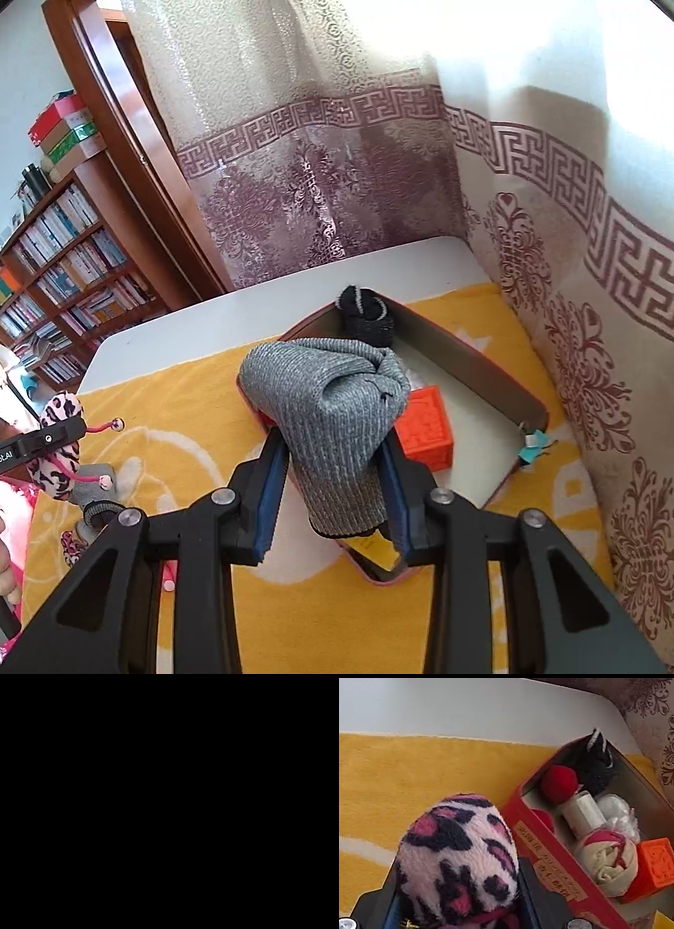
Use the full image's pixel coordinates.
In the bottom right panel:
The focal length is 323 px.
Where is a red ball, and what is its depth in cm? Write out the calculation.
Location: (558, 781)
Endpoints: (545, 798), (573, 769)
Span in pixels = √((573 - 545)² + (798 - 769)²) = 40 px
Real span ≈ 4.3 cm
Depth = focal length × real span / span in pixels = 323 × 4.3 / 40 = 34.7 cm
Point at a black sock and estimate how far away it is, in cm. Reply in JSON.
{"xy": [593, 761], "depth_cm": 34.5}
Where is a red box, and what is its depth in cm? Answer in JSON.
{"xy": [541, 848], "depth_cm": 26.9}
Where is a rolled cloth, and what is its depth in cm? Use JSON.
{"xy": [609, 859], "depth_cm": 27.7}
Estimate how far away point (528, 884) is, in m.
0.098
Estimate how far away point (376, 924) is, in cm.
8.0
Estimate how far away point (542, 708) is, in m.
0.461
